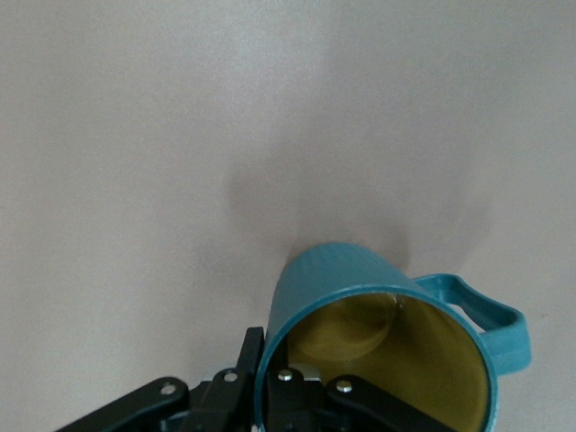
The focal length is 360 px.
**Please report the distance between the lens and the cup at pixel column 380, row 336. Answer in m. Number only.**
0.201

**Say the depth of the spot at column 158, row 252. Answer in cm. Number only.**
20.8

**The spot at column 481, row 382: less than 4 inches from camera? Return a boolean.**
false

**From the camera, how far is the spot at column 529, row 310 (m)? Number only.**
0.219

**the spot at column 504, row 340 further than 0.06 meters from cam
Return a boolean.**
true

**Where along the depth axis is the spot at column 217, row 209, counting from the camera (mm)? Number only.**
204

